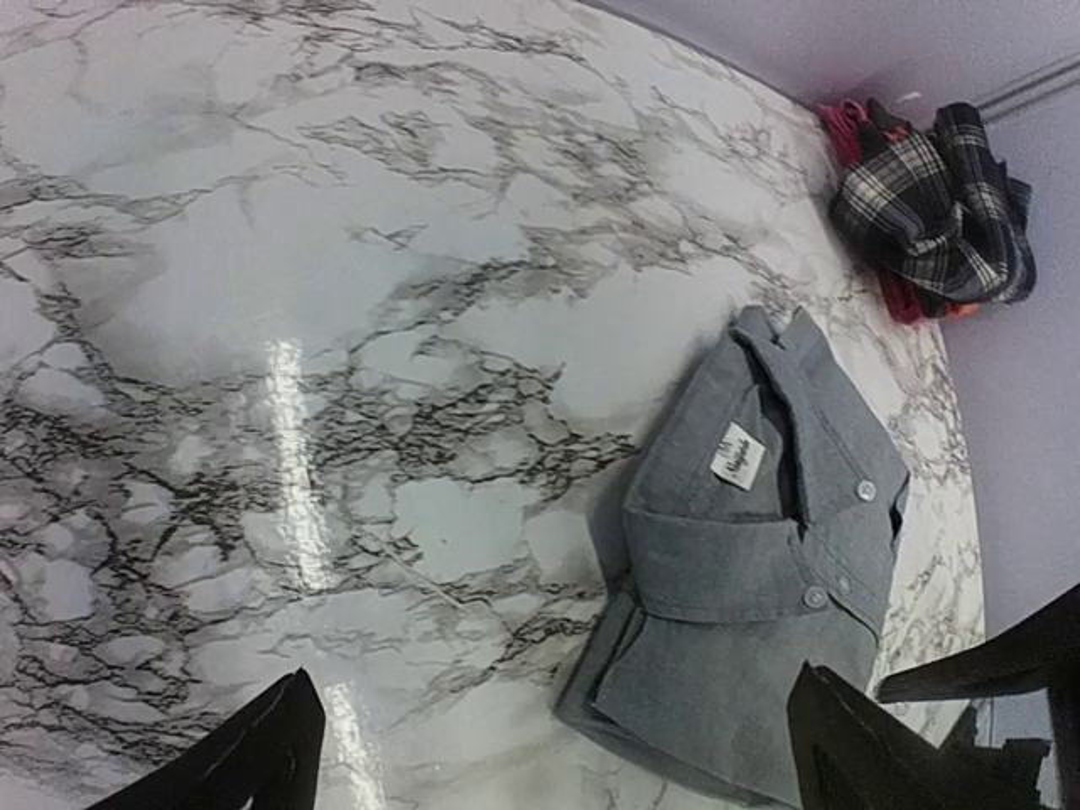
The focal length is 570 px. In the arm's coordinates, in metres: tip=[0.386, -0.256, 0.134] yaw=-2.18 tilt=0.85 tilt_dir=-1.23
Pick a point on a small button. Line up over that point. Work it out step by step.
Small button: pixel (815, 598)
Spot straight below the gripper: (372, 625)
Offset right in the image ≈ 0.225 m
Offset up in the image ≈ -0.006 m (measured in the arm's xy plane; from this camera angle, the point appears above the landing spot)
Image right, in the arm's axes = (cos(yaw), sin(yaw)) = (cos(-2.18), sin(-2.18)) = (-0.572, -0.820)
Image up, in the arm's axes = (-sin(yaw), cos(yaw)) = (0.820, -0.572)
Move = offset right × image right + offset up × image up = 0.225 × (-0.572, -0.820) + (-0.006) × (0.820, -0.572) = (-0.134, -0.181) m
New position = tip + move = (0.386, -0.256) + (-0.134, -0.181) = (0.252, -0.437) m
Distance to move = √((-0.134)² + (-0.181)²) = 0.225 m
Lined up already (within 0.02 m)? 0.225 ≥ 0.02, so no
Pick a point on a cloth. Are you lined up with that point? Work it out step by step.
Cloth: pixel (760, 581)
Spot straight below the gripper: (372, 625)
Offset right in the image ≈ 0.175 m
Offset up in the image ≈ 0.009 m
Image right, in the arm's axes = (cos(yaw), sin(yaw)) = (cos(-2.18), sin(-2.18)) = (-0.572, -0.820)
Image up, in the arm's axes = (-sin(yaw), cos(yaw)) = (0.820, -0.572)
Move = offset right × image right + offset up × image up = 0.175 × (-0.572, -0.820) + 0.009 × (0.820, -0.572) = (-0.093, -0.149) m
New position = tip + move = (0.386, -0.256) + (-0.093, -0.149) = (0.293, -0.405) m
Distance to move = √((-0.093)² + (-0.149)²) = 0.176 m
Lined up (within 0.02 m)? 0.176 ≥ 0.02, so no
